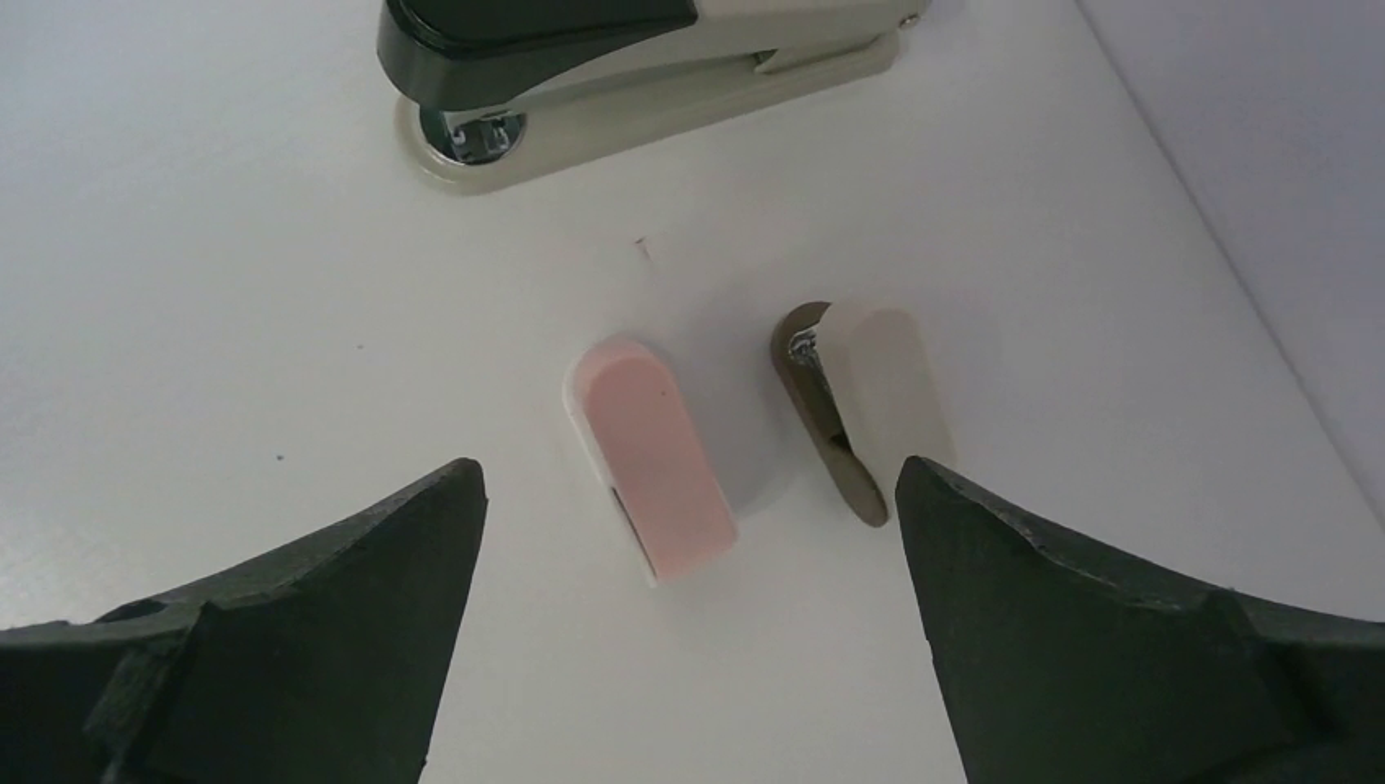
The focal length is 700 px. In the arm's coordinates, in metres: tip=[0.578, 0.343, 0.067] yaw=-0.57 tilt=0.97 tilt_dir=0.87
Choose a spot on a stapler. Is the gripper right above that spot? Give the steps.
Stapler: pixel (546, 82)
Where the gripper would land: (671, 468)
Offset right in the picture ≈ -0.031 m
Offset up in the picture ≈ 0.087 m
Picture right, in the arm's axes = (cos(yaw), sin(yaw)) = (cos(-0.57), sin(-0.57)) = (0.842, -0.540)
Picture up, in the arm's axes = (-sin(yaw), cos(yaw)) = (0.540, 0.842)
Move = offset right · picture right + offset up · picture up = -0.031 · (0.842, -0.540) + 0.087 · (0.540, 0.842) = (0.021, 0.090) m
Goal = tip + move = (0.578, 0.343) + (0.021, 0.090) = (0.599, 0.433) m
Length of the move = √(0.021² + 0.090²) = 0.092 m
Lined up (within 0.02 m)? 0.092 ≥ 0.02, so no
